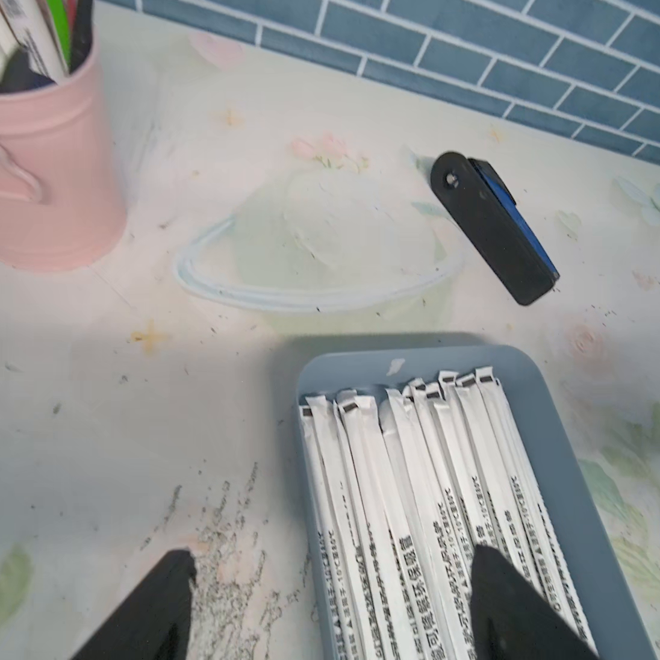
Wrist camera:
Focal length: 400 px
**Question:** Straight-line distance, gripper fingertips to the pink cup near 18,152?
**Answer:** About 213 mm straight-line.

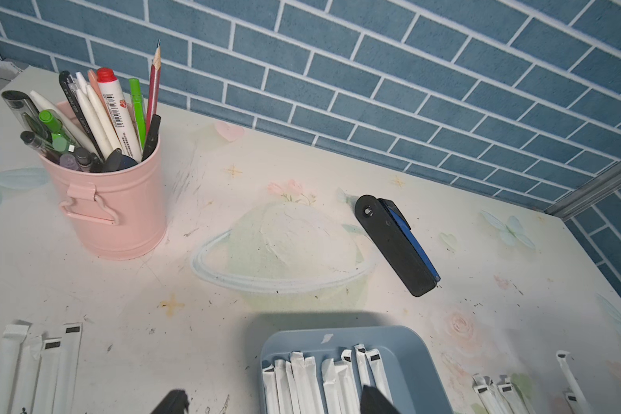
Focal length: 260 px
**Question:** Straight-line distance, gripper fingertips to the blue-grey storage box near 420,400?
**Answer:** About 268 mm straight-line.

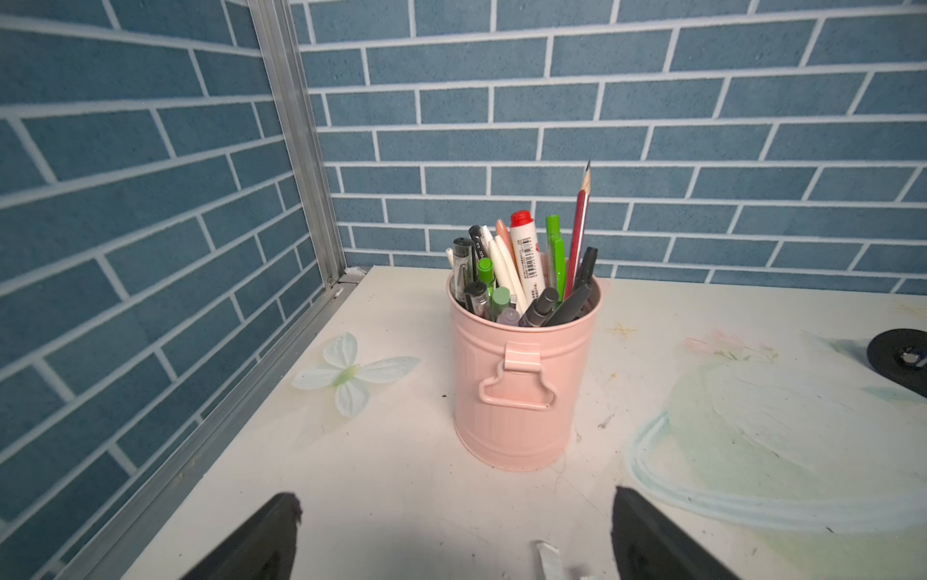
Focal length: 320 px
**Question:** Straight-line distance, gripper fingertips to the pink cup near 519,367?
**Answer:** About 85 mm straight-line.

